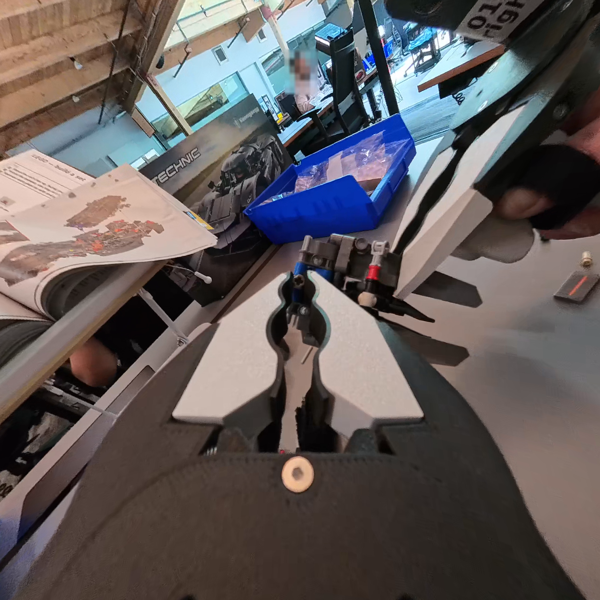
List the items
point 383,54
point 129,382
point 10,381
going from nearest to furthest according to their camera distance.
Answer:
point 10,381 → point 129,382 → point 383,54

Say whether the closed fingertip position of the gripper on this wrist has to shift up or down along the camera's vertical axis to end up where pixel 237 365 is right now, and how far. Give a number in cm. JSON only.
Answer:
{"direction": "down", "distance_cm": 3.6}

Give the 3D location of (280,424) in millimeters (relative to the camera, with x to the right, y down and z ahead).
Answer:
(-20, 125, 252)

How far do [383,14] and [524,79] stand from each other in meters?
5.607

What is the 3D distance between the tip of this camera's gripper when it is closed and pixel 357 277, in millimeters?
35

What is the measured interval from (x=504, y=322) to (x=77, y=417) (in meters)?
2.211

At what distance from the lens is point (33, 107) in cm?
450.5

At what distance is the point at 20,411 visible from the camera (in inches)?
60.95

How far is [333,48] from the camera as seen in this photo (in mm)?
1740

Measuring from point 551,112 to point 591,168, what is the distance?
32 mm

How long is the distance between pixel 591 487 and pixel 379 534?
178 millimetres

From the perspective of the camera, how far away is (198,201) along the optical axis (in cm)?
49.5

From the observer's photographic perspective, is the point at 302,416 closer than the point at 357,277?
No

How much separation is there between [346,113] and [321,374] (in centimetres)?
261.9

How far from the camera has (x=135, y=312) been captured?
2.949ft

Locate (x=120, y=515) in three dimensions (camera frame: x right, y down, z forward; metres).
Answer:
(-0.031, 0.037, 0.044)

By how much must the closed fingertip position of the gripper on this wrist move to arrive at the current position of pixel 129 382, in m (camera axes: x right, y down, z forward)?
(-0.335, 0.178, 0.343)

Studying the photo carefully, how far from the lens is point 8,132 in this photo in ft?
16.088

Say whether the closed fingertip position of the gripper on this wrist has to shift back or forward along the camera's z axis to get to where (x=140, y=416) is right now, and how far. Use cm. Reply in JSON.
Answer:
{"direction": "back", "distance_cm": 8.8}

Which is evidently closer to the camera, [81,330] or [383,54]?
[81,330]

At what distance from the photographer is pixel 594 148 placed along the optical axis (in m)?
0.112

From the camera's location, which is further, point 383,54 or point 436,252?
point 383,54

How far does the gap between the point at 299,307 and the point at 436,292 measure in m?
0.086

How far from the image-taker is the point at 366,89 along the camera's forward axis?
9.133 ft

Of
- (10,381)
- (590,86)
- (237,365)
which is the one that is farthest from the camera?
(10,381)

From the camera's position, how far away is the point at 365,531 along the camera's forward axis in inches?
1.66

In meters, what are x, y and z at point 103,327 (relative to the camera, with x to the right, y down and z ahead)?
(-0.679, 0.094, 0.871)
